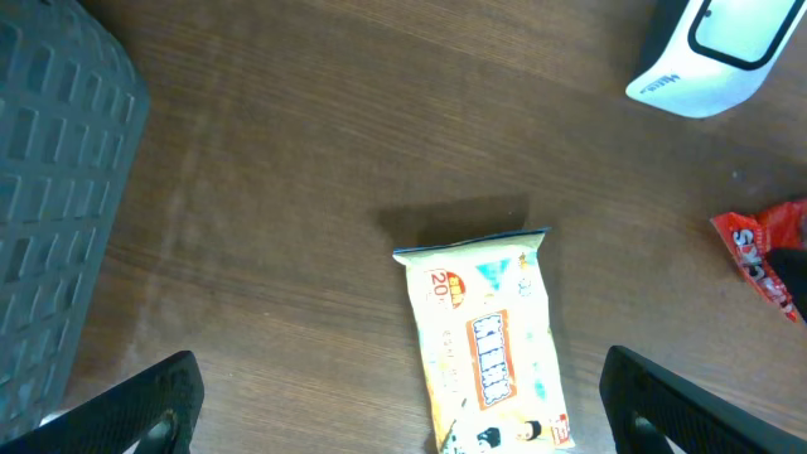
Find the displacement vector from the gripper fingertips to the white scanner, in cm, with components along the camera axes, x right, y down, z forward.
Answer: (25.4, -18.5, 23.5)
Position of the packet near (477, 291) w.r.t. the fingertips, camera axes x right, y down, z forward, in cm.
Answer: (6.3, 2.0, 25.3)
